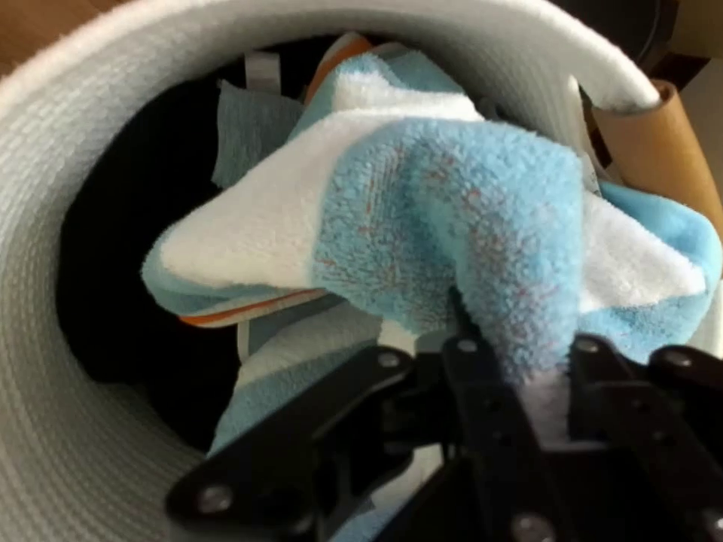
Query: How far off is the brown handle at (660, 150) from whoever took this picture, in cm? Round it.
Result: about 24 centimeters
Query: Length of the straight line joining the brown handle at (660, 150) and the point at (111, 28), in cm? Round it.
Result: about 22 centimeters
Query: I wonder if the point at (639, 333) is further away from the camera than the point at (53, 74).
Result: yes
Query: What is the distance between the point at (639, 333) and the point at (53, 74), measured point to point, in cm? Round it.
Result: about 26 centimeters
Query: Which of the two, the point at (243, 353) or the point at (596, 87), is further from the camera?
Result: the point at (243, 353)
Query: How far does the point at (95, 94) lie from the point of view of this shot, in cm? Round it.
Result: about 24 centimeters
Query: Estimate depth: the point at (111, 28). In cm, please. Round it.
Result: about 19 centimeters
